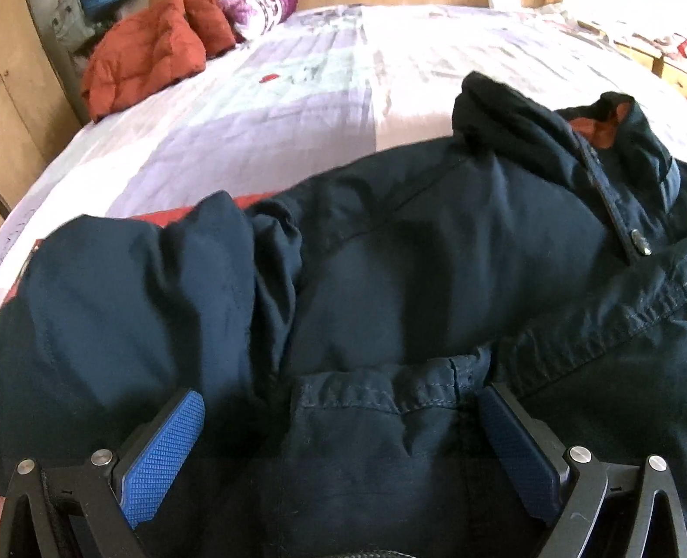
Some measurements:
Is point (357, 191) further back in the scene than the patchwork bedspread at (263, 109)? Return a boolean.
false

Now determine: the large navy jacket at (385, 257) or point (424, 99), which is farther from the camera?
point (424, 99)

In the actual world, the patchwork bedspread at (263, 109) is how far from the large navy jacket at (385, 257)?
26.7 cm

